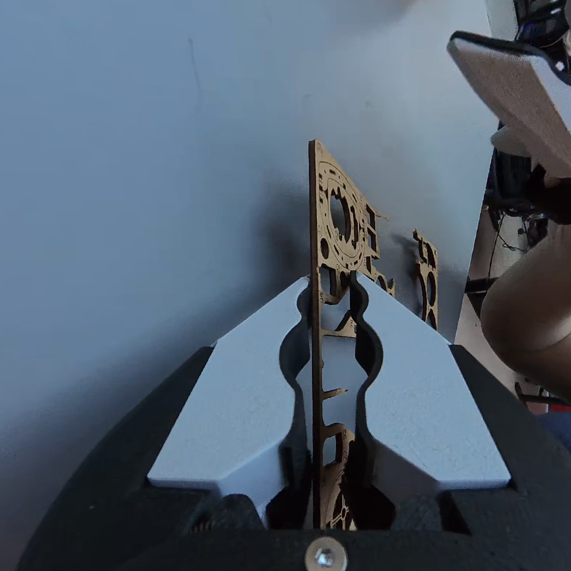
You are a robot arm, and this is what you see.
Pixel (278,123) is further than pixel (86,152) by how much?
2.1 inches
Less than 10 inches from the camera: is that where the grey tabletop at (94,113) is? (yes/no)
Yes
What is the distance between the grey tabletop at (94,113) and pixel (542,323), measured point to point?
14.8 inches
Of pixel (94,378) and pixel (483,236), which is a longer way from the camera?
Pixel (483,236)
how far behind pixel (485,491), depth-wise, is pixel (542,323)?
10.2 inches
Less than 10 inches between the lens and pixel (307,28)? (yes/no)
Yes
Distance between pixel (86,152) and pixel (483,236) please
118.6 inches
